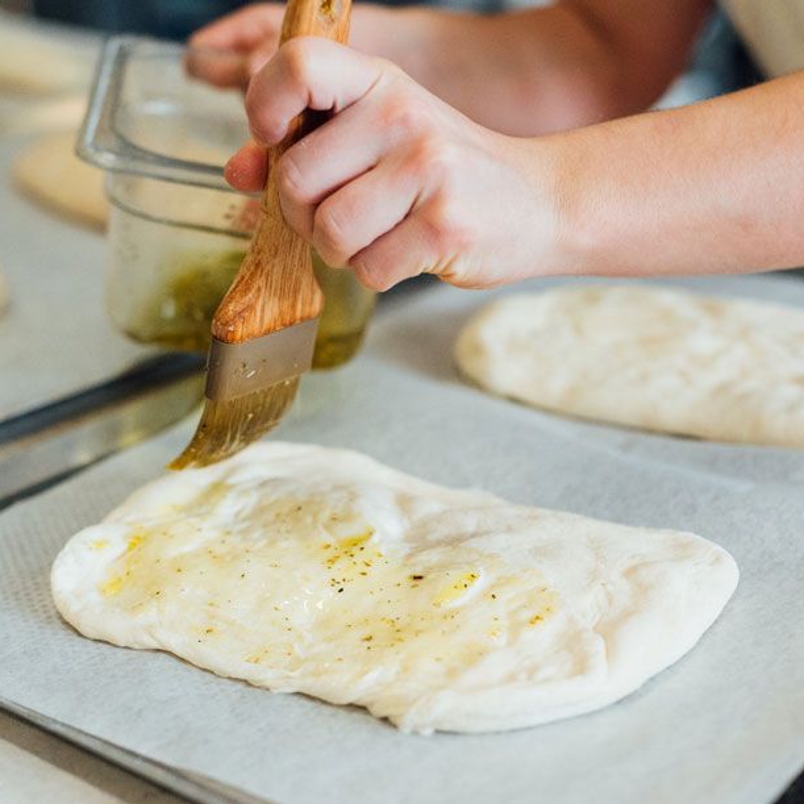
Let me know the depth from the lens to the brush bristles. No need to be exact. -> 696mm
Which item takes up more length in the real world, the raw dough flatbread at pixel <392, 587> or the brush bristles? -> The raw dough flatbread
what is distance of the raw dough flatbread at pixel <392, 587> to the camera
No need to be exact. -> 680mm
